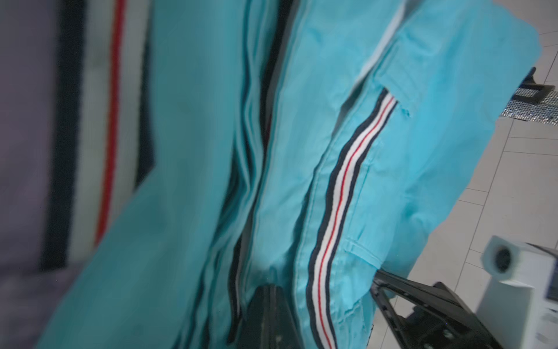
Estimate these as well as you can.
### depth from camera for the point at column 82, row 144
5.4 cm.

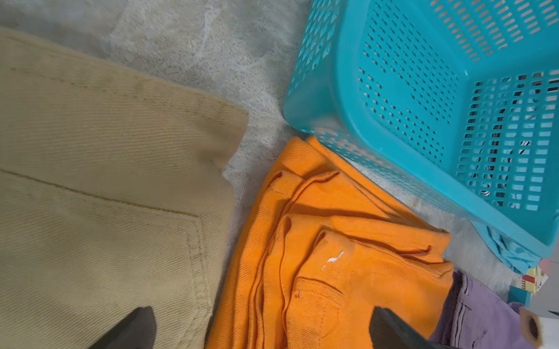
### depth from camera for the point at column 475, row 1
26.9 cm.

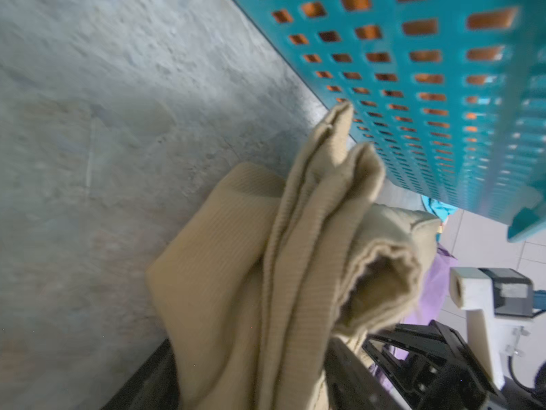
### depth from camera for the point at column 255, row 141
10.3 cm.

